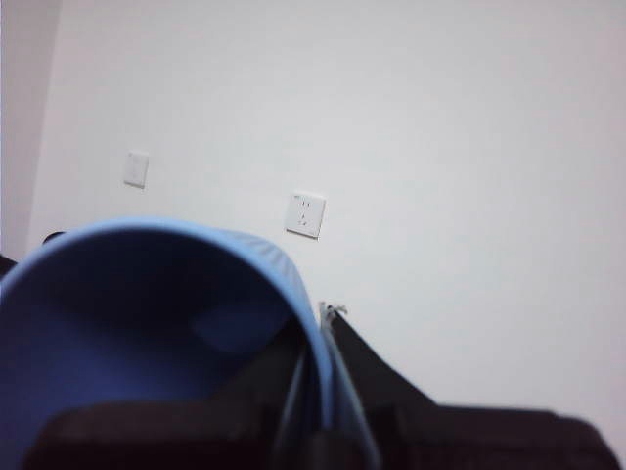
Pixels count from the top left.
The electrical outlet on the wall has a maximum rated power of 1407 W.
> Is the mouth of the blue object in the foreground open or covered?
The mouth of the blue object is open.
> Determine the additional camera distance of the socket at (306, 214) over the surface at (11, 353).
84.3cm
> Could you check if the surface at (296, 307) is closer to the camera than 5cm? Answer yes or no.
no
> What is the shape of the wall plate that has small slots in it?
Approximately square
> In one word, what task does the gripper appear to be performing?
Grasping
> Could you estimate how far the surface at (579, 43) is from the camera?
76.6cm
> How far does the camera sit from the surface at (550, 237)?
77.0cm
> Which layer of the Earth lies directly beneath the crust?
The mantle lies directly beneath the Earth's crust.
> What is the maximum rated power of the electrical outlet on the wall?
The maximum rated power of the electrical outlet is 1407 W.
